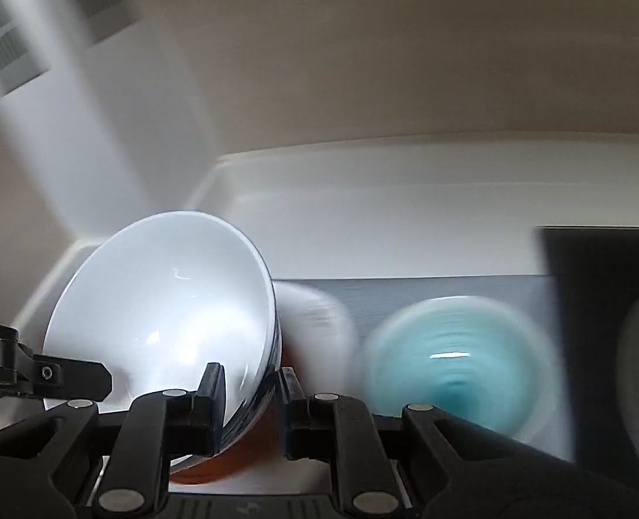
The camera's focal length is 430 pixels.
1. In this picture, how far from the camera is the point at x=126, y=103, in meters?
0.374 m
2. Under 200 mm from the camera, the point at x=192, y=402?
Yes
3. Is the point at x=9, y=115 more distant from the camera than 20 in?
No
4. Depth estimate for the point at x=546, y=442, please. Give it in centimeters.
24.9 cm
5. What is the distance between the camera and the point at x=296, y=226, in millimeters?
487 mm
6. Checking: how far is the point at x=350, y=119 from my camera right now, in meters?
0.464 m
